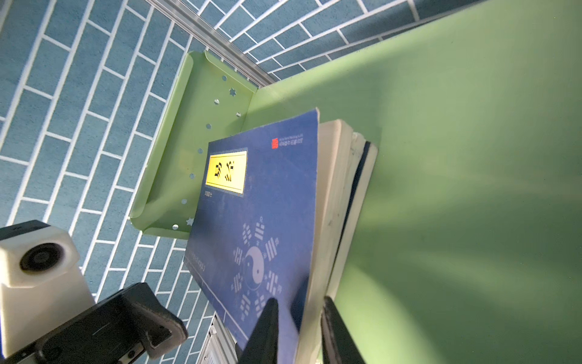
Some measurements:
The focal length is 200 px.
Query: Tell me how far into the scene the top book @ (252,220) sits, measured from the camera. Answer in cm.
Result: 13.3
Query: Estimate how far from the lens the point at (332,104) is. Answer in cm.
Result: 16.4
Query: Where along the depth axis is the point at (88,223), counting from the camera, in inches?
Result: 17.9
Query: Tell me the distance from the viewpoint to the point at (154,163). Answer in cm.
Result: 21.4
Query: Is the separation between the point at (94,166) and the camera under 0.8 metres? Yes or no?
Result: Yes.
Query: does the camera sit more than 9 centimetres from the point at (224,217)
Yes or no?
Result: Yes.
